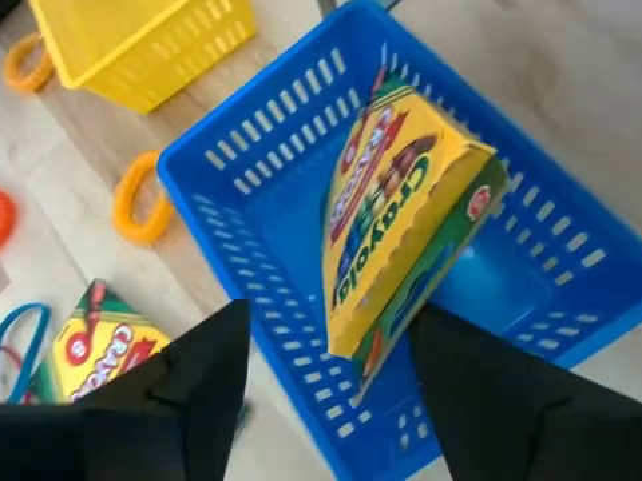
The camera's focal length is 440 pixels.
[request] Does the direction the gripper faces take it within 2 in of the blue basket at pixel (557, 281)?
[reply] No.
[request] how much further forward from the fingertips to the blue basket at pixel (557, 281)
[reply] 2.3 in.
